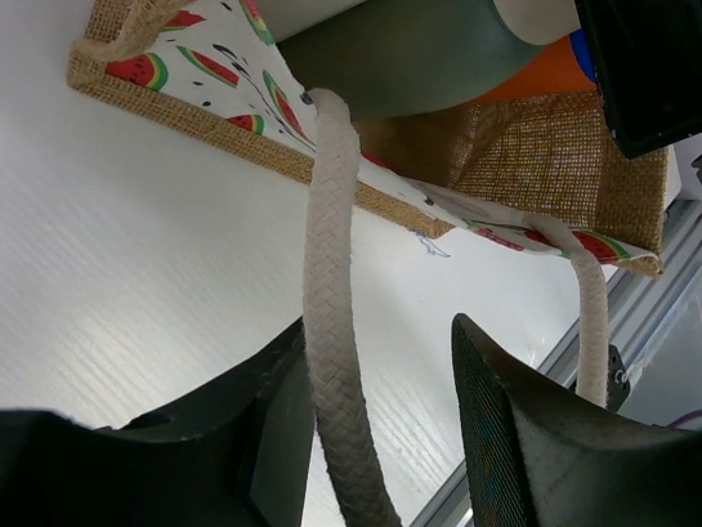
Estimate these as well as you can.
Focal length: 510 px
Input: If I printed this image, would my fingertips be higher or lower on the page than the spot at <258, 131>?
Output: Lower
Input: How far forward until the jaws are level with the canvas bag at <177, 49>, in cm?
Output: 10.0cm
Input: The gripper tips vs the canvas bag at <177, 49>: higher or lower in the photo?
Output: Lower
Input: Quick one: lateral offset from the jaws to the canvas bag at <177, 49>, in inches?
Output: Left: 3.1in
